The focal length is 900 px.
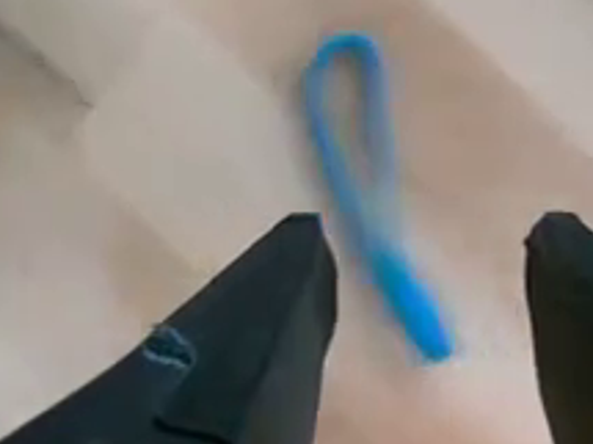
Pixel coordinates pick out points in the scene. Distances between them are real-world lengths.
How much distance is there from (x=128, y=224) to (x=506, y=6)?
0.353ft

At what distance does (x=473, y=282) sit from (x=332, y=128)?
5.2 centimetres

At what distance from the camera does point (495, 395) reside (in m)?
0.23

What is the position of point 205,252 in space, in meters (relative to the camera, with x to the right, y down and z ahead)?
(-0.022, 0.007, 0.223)

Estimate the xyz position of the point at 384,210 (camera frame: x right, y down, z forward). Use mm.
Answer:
(22, -3, 222)

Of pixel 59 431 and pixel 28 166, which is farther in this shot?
pixel 28 166

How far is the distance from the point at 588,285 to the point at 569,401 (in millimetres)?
14

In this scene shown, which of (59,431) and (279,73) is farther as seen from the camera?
(279,73)

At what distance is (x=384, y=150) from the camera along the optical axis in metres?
0.22

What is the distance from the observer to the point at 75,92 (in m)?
0.22

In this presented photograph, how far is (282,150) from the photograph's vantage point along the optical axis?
0.22m

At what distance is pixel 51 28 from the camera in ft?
0.71

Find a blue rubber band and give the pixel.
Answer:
[368,191]

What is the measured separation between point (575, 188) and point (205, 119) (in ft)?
0.31

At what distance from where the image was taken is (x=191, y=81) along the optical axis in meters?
0.22

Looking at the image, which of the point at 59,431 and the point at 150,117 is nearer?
the point at 59,431

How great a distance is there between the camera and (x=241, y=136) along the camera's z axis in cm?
22.0

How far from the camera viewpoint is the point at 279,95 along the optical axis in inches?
8.65
